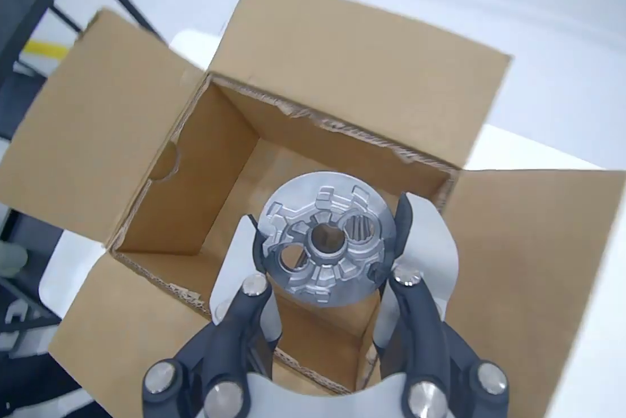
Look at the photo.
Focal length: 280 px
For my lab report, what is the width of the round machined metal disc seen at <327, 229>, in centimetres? That'd be about 5.3 centimetres.
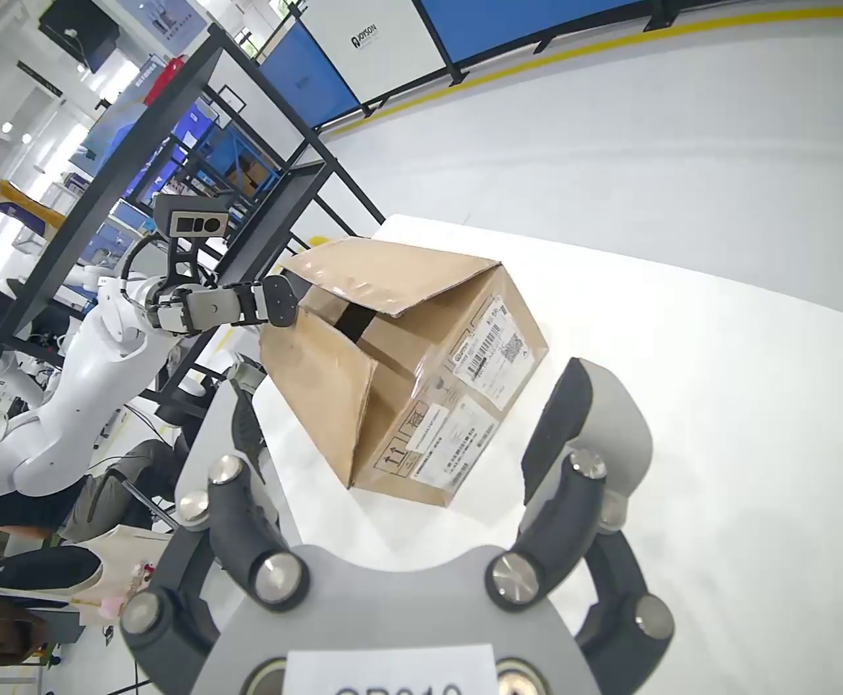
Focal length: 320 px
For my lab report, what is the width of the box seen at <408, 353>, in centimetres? That'd be about 33.7 centimetres.
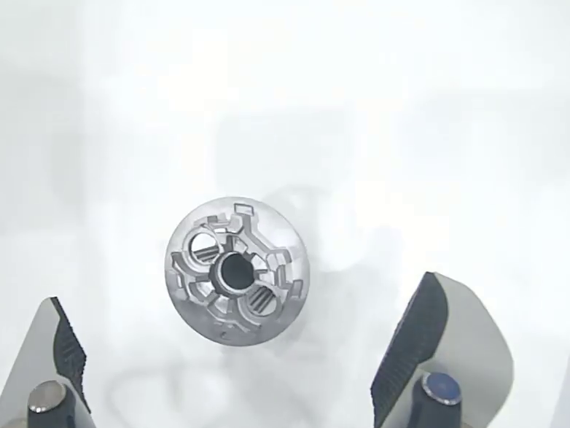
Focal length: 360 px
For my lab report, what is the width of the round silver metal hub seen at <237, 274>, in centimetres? That'd be about 5.6 centimetres.
